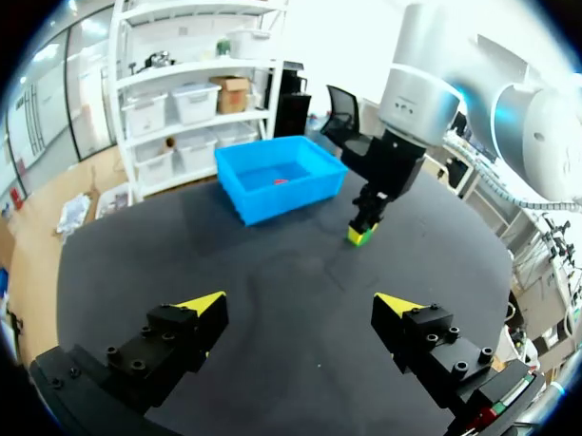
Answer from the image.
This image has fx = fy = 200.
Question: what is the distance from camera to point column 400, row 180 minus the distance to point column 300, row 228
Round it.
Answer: Roughly -5 inches.

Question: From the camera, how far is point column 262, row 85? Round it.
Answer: That's 60 inches.

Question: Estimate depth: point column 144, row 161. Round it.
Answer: It's about 43 inches away.

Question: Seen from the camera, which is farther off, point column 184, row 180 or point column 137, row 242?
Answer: Point column 184, row 180 is the more distant one.

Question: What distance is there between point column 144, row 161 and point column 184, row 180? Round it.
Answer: I'd say 14 inches.

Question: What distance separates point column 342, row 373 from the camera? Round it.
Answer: 7 inches or so.

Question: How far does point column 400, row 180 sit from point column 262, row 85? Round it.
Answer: roughly 71 inches

